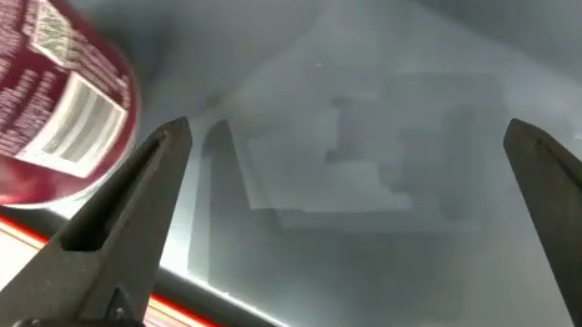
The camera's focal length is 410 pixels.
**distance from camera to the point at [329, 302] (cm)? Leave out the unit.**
14.6

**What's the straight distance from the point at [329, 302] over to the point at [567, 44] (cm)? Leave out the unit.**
14.8

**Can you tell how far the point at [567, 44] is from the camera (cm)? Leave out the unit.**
16.5

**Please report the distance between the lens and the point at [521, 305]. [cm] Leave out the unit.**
14.7

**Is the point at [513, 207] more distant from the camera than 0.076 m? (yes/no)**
Yes.

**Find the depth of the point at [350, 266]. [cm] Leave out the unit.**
14.7

